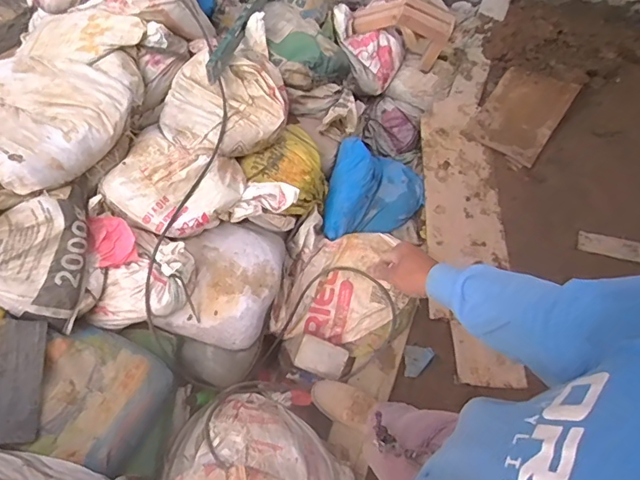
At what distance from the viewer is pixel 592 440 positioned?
0.248 m

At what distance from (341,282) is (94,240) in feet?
2.567

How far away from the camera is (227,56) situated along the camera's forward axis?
1.511 m

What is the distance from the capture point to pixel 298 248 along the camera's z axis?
1629mm

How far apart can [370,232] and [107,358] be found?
0.984 m

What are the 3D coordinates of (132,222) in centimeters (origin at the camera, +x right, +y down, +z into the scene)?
(-53.5, -4.8, 131.4)

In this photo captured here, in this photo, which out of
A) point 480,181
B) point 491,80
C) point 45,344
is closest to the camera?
point 45,344

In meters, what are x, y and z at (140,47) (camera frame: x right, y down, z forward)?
(-0.579, -0.619, 1.482)

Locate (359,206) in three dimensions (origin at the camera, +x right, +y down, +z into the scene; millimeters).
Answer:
(144, -121, 1728)

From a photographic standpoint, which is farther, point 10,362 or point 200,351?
point 200,351

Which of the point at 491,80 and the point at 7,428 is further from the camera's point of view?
the point at 491,80

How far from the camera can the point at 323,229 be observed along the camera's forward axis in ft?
5.582

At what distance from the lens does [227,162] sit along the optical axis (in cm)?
145.0

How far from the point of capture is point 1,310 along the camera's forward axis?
112.1cm

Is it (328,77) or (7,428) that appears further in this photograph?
(328,77)

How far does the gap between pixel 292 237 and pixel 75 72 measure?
837 millimetres

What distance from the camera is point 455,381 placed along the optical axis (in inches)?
60.32

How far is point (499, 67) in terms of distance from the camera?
2358 millimetres

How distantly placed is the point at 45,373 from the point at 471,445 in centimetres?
108.7

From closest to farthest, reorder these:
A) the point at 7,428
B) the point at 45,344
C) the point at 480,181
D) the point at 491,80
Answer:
the point at 7,428
the point at 45,344
the point at 480,181
the point at 491,80

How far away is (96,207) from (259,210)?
1.547ft

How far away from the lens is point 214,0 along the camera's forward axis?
182.1 centimetres

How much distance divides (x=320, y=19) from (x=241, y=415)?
1.588 metres
